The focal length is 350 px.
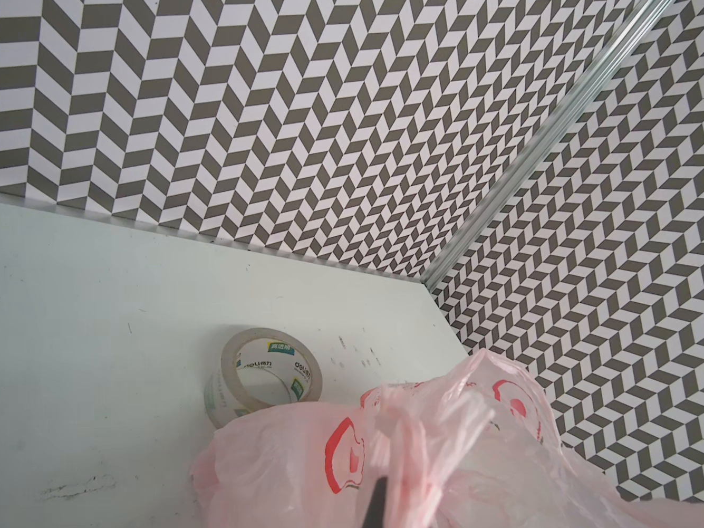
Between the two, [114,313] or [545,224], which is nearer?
[114,313]

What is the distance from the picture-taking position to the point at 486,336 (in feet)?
2.395

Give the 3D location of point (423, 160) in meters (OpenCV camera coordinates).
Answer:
(0.127, -0.161, 0.603)

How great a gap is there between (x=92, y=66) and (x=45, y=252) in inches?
6.76

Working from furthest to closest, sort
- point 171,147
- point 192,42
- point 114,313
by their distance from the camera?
1. point 171,147
2. point 192,42
3. point 114,313

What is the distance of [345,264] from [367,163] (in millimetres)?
202

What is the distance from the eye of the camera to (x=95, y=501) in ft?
0.826

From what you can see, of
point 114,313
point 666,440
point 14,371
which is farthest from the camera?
point 666,440

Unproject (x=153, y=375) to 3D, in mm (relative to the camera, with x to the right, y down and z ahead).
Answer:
(-181, 99, 338)

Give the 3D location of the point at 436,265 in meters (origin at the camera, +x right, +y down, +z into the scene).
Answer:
(0.204, 0.007, 0.812)

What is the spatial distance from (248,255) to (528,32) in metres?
0.506

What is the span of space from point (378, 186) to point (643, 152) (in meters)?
0.432

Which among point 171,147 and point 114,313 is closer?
point 114,313

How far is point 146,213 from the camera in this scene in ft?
1.595

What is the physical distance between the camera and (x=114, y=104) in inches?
15.85

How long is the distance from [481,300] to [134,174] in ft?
2.091

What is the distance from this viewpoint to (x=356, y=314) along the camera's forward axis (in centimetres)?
56.9

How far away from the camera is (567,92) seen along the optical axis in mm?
619

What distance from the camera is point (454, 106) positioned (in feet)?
1.827

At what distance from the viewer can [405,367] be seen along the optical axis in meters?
0.541

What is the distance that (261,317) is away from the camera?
0.458m

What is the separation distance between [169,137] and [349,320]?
0.319 meters
